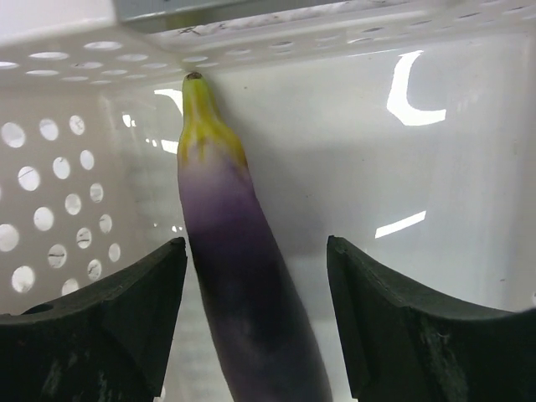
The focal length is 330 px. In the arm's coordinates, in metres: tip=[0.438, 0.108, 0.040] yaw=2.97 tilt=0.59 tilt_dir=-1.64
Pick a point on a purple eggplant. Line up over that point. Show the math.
Purple eggplant: pixel (263, 337)
Spot straight below the gripper: (257, 246)
Offset right in the picture: about 0.005 m
Offset up in the picture: about -0.024 m
Picture right, in the arm's axes = (cos(yaw), sin(yaw)) = (cos(2.97), sin(2.97)) = (-0.985, 0.171)
Picture up, in the arm's axes = (-sin(yaw), cos(yaw)) = (-0.171, -0.985)
Move = offset right * picture right + offset up * picture up = 0.005 * (-0.985, 0.171) + (-0.024) * (-0.171, -0.985) = (-0.001, 0.024) m
Target = tip + move = (0.438, 0.108) + (-0.001, 0.024) = (0.437, 0.132) m
Length of the move = sqrt((-0.001)^2 + 0.024^2) = 0.024 m
Already lined up (within 0.02 m)? 0.024 >= 0.02, so no
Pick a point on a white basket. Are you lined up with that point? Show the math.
White basket: pixel (382, 119)
Spot straight below the gripper: (257, 246)
Offset right in the picture: about 0.057 m
Offset up in the picture: about 0.054 m
Picture right, in the arm's axes = (cos(yaw), sin(yaw)) = (cos(2.97), sin(2.97)) = (-0.985, 0.171)
Picture up, in the arm's axes = (-sin(yaw), cos(yaw)) = (-0.171, -0.985)
Move = offset right * picture right + offset up * picture up = 0.057 * (-0.985, 0.171) + 0.054 * (-0.171, -0.985) = (-0.065, -0.043) m
Target = tip + move = (0.438, 0.108) + (-0.065, -0.043) = (0.373, 0.065) m
Length of the move = sqrt((-0.065)^2 + (-0.043)^2) = 0.078 m
Lined up (within 0.02 m)? 0.078 >= 0.02, so no
